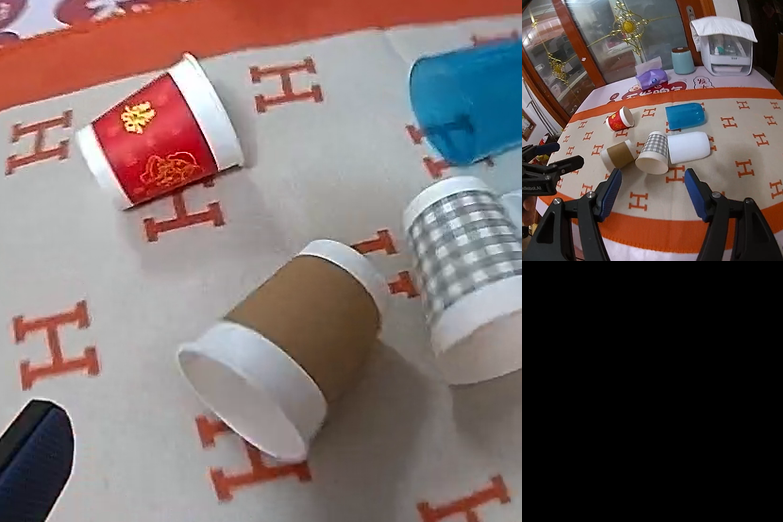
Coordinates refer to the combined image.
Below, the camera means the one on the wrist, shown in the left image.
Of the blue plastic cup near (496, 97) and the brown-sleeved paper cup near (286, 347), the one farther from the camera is the blue plastic cup.
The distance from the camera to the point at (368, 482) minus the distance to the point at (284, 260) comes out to -6.0 cm.
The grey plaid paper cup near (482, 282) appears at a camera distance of 23.7 cm.
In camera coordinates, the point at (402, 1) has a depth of 42.7 cm.
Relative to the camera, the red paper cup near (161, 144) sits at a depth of 29.8 cm.
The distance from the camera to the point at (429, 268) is 26.3 cm.
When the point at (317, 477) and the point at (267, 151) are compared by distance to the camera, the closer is the point at (317, 477).
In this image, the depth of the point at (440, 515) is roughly 24.8 cm.
